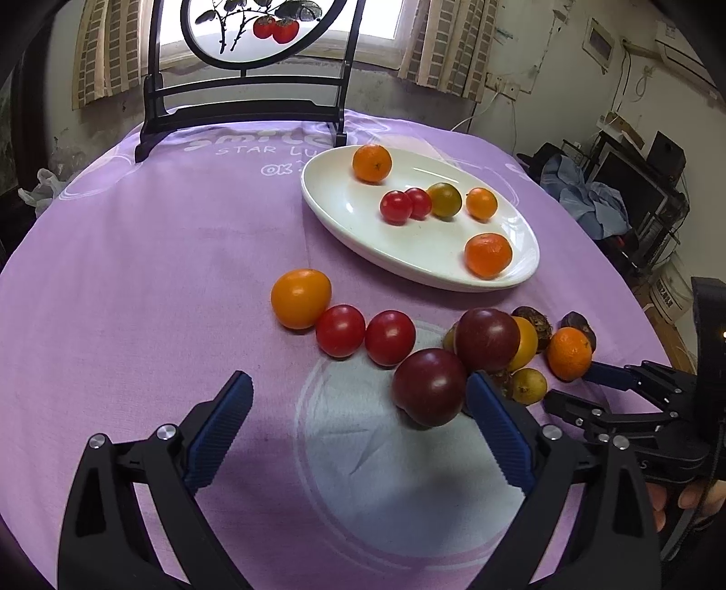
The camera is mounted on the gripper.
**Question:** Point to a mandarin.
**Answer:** column 570, row 353

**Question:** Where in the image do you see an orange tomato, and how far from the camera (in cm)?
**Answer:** column 301, row 297, 16 cm

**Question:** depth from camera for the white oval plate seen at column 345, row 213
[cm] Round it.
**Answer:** 25 cm.

